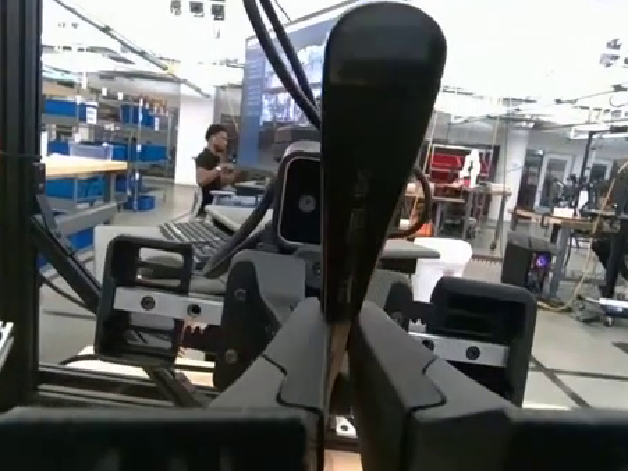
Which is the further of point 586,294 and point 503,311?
point 586,294

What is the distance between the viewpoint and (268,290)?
0.173m

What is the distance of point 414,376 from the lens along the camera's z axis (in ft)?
0.225

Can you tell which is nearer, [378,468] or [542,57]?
[378,468]

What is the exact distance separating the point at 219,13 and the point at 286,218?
5.226 m

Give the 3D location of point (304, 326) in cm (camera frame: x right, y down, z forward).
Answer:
(-0.2, 1.8, 8.8)

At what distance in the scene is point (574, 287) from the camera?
4.509m

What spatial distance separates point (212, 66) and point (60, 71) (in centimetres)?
169.8

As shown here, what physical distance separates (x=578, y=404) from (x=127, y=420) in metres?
3.027

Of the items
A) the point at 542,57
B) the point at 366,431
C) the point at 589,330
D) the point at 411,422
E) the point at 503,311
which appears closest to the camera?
the point at 411,422

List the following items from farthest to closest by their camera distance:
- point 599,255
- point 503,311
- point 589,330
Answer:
point 599,255 > point 589,330 > point 503,311

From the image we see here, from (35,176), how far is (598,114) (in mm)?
5466

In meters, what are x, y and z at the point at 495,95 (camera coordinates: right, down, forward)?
(1.920, -1.488, 4.884)

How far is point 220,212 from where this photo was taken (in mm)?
1386

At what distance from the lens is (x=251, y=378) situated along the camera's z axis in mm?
67

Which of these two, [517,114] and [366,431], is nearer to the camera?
[366,431]

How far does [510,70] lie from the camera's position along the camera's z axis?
4.754 metres

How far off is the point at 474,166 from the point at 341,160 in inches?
213.76

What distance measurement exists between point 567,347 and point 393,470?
3.822 metres

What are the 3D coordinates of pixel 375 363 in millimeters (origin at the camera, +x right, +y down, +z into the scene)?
(11, 23, 79)

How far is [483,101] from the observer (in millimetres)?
4927

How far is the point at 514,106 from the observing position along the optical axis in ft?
16.104

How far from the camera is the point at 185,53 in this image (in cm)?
490.3
